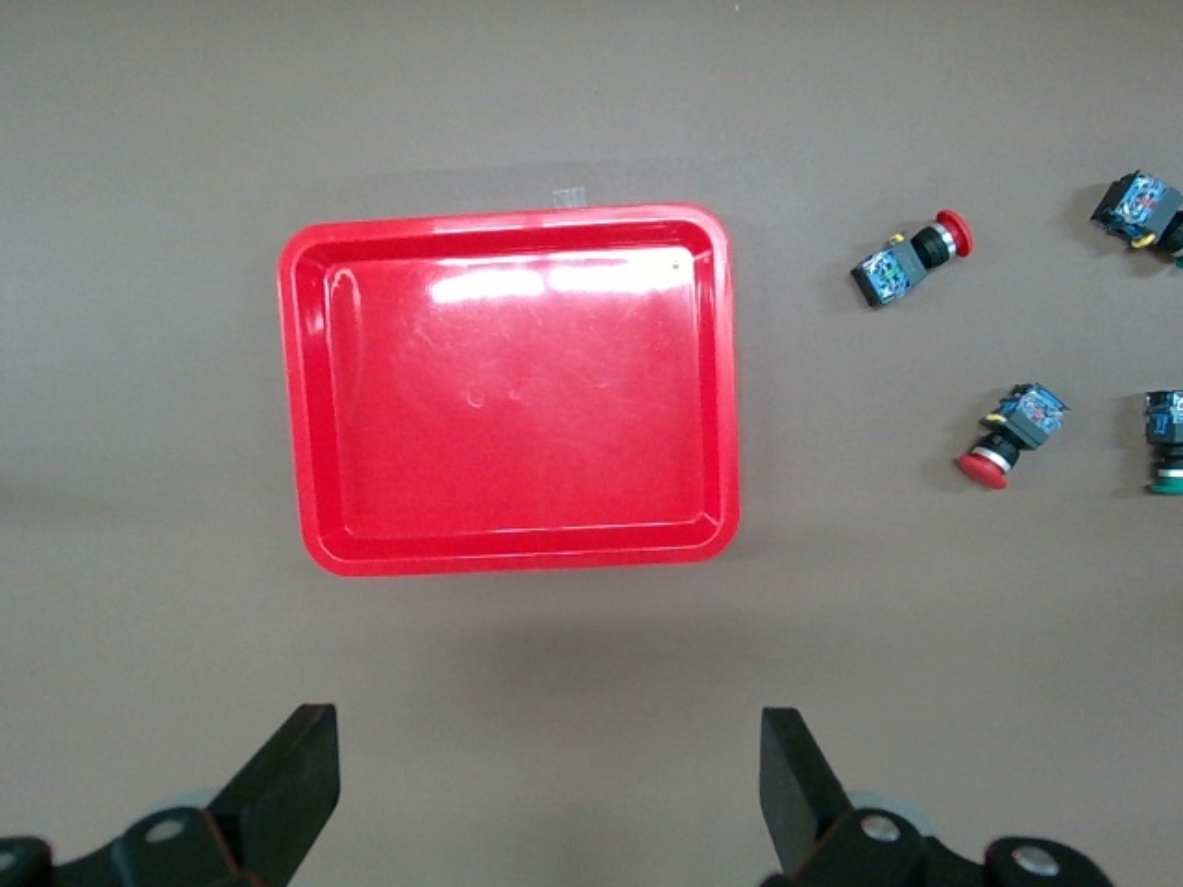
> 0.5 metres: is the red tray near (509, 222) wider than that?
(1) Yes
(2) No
(2) No
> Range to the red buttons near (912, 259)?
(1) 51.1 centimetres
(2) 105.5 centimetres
(1) 51.1 centimetres
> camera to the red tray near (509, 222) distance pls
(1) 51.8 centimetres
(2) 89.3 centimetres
(1) 51.8 centimetres
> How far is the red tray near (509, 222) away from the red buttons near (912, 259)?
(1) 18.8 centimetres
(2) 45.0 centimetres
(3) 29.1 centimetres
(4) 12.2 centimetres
(3) 29.1 centimetres
